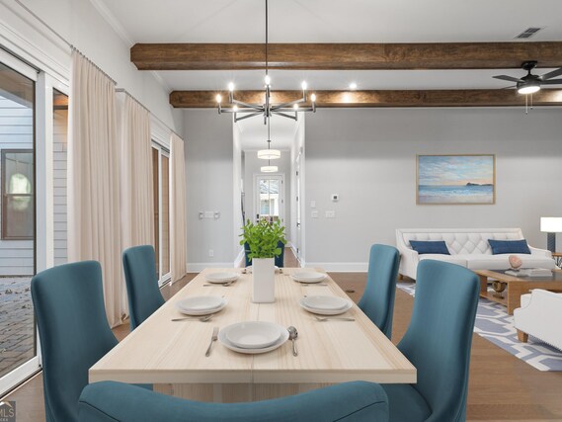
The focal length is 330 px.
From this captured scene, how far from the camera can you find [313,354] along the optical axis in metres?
0.98

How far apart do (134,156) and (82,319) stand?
109 inches

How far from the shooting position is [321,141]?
6.05 meters

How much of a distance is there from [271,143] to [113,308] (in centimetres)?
726

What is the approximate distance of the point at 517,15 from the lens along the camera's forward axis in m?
3.40

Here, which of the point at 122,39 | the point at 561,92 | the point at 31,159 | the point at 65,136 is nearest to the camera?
the point at 31,159

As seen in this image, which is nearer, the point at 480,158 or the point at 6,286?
the point at 6,286

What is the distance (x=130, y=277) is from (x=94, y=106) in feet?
5.88

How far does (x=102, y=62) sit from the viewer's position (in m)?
3.07

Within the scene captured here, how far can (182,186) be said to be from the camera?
552 centimetres

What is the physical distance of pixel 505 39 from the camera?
3.86 m

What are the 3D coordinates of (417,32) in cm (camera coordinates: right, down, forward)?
(150, -197, 366)

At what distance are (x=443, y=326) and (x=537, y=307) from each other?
6.41 ft

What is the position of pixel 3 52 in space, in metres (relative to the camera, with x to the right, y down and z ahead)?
(-1.76, -1.00, 2.01)

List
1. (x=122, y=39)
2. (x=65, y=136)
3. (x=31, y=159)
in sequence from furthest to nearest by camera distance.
(x=122, y=39), (x=65, y=136), (x=31, y=159)

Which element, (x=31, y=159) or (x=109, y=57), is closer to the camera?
(x=31, y=159)

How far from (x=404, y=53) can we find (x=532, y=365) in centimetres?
330

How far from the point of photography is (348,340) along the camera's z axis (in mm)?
1096

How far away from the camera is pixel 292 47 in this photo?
3.78 meters

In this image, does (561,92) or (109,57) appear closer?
(109,57)

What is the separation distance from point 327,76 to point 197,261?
3851mm

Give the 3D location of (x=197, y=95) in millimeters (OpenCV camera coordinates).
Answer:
(-1391, -1908, 5356)

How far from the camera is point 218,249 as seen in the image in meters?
6.03
